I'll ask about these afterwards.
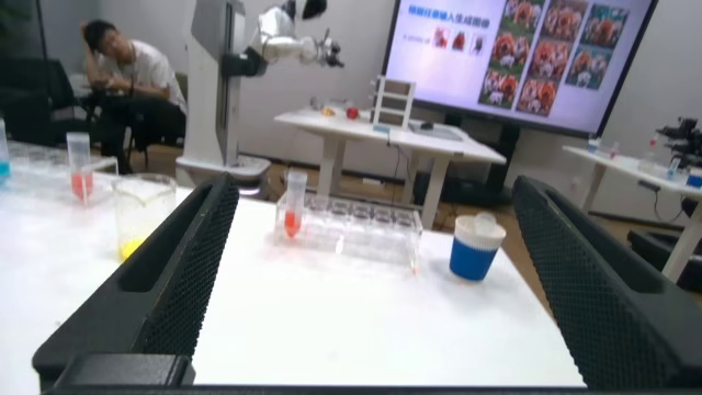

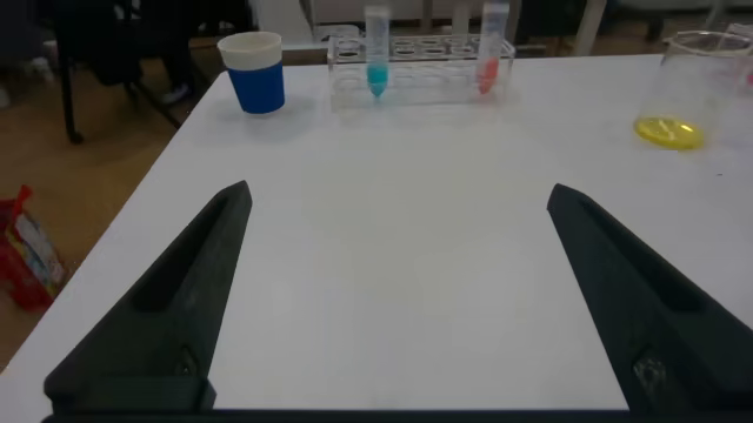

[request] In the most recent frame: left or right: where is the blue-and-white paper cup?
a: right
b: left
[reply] b
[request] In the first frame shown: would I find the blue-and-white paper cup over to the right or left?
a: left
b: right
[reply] b
